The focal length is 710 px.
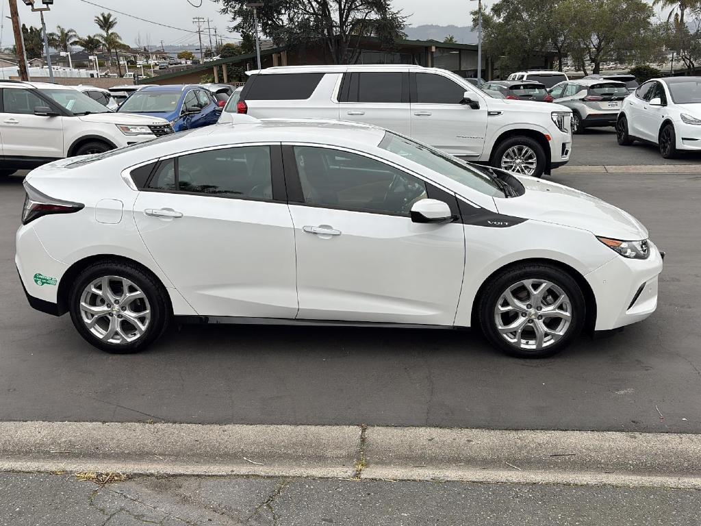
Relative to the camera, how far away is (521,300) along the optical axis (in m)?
4.70

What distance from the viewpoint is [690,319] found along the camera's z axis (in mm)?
5473

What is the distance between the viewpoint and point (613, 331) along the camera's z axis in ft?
15.5

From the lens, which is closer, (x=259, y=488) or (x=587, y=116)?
(x=259, y=488)

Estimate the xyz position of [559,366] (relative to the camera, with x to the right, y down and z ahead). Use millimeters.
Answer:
(1393, 691, 4707)

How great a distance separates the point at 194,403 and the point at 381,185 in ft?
6.04

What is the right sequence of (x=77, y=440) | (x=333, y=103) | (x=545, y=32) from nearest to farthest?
(x=77, y=440) → (x=333, y=103) → (x=545, y=32)

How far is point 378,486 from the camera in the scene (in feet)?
11.3

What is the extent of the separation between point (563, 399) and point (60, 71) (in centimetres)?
7095

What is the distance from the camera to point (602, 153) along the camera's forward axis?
1571 centimetres

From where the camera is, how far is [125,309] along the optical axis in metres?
4.88

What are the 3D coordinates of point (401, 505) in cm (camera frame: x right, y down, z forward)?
(24, 113, 329)

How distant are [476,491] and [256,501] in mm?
1049

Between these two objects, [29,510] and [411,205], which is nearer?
[29,510]

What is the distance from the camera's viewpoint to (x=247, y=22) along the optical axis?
151 feet

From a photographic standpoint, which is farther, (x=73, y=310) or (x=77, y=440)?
(x=73, y=310)

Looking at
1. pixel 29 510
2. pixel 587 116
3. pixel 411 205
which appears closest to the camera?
pixel 29 510

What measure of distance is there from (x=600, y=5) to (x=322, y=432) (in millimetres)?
47078

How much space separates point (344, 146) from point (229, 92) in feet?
61.8

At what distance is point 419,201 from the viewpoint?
4.53m

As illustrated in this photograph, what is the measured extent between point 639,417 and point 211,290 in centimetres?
279

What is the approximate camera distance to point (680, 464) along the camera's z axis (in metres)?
3.58

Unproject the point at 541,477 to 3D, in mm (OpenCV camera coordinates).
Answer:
(947, 1062, 3496)
